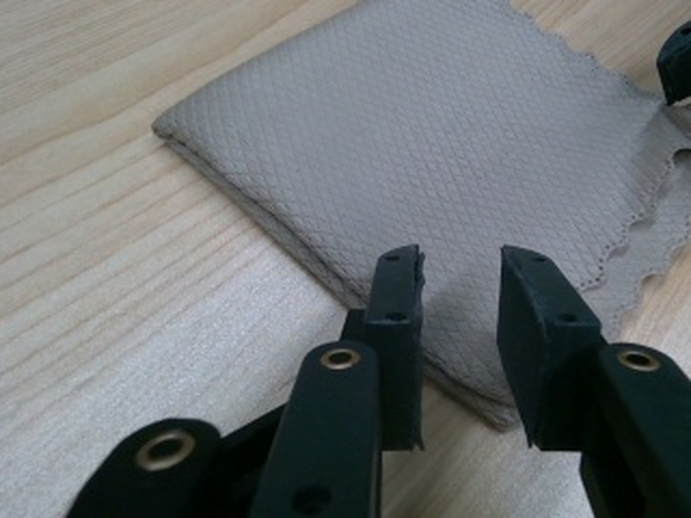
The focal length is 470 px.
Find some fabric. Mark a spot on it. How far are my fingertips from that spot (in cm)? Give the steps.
Where the fingertips would meet: at (457, 286), depth ~ 11.2 cm
Fabric: at (422, 128), depth ~ 14.5 cm
Forward = object depth - fingertip depth = 14.5 - 11.2 = 3.3 cm
Right of the fingertips ~ -0.8 cm
Down from the fingertips ~ -4.7 cm
Total distance = sqrt(forward**2 + right**2 + down**2) = sqrt(3.3**2 + (-0.8)**2 + (-4.7)**2) = 5.8 cm
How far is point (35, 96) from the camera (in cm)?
13.5
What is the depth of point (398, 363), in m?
0.074
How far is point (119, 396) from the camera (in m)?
0.100
